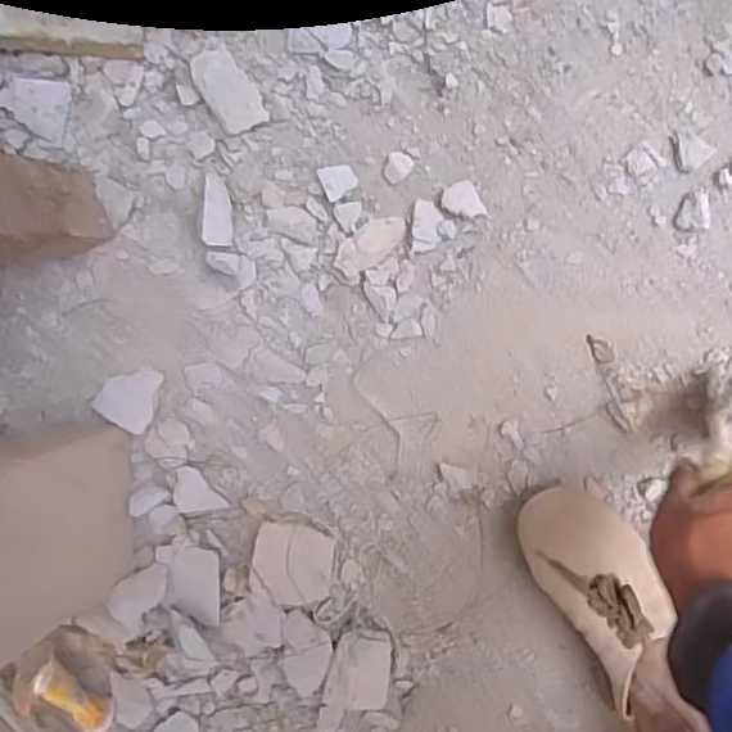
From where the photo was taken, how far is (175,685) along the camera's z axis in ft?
2.483

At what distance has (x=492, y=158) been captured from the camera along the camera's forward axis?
0.657 meters

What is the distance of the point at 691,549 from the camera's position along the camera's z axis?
16.33 inches

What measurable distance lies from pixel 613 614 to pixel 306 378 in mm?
338

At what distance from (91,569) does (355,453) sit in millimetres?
270

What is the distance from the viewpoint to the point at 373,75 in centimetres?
65.6

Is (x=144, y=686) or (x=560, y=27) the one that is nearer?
(x=560, y=27)

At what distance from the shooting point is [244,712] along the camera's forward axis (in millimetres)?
760

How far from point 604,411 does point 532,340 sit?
9.3 centimetres

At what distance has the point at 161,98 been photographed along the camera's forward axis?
673 millimetres

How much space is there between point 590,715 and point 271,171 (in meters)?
0.608

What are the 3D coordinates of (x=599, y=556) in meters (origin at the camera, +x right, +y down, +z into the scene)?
(0.198, 0.162, 0.620)

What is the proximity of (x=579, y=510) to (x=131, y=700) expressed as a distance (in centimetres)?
49.7

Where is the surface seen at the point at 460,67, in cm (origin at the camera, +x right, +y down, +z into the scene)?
(8.4, -26.5, 65.0)

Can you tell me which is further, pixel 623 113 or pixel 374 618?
pixel 374 618

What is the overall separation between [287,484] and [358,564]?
0.349 ft

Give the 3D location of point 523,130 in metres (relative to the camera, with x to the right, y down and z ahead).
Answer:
(0.140, -0.210, 0.652)

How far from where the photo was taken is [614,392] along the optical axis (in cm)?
66.8

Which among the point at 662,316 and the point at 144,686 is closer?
the point at 662,316

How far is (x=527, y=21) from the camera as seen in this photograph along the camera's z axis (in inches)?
25.22

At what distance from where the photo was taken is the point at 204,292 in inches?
27.23
